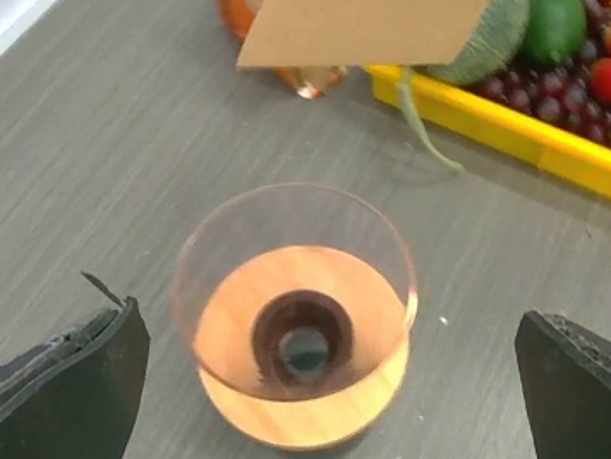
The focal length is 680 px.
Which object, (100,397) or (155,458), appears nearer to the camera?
(100,397)

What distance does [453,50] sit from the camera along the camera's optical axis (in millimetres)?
328

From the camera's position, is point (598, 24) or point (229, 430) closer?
point (229, 430)

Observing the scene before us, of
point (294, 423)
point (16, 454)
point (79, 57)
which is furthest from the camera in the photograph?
point (79, 57)

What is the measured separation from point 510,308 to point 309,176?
0.208 meters

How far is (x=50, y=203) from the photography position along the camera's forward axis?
0.607 m

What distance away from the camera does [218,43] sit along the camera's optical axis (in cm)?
69.0

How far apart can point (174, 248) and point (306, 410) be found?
25.7 centimetres

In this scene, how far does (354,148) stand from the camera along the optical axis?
61.6cm

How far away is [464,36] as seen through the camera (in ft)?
1.055

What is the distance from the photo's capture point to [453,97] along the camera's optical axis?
560 mm

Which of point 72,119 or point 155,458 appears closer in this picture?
point 155,458

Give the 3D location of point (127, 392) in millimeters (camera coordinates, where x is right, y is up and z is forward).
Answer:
(-38, -35, 146)

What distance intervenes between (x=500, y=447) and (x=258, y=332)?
216mm

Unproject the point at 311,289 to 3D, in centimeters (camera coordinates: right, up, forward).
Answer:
(0.4, -3.5, 39.4)

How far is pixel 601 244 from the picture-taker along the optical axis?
1.808 feet

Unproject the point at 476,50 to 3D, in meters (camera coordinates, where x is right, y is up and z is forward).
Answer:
(0.136, 0.141, 0.529)

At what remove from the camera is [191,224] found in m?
0.588

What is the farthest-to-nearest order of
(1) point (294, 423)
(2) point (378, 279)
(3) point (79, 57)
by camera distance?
1. (3) point (79, 57)
2. (2) point (378, 279)
3. (1) point (294, 423)

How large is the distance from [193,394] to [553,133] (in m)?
0.350

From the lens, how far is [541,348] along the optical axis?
0.428ft

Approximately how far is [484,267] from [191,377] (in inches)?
9.86

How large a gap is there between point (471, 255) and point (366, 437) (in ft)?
0.571
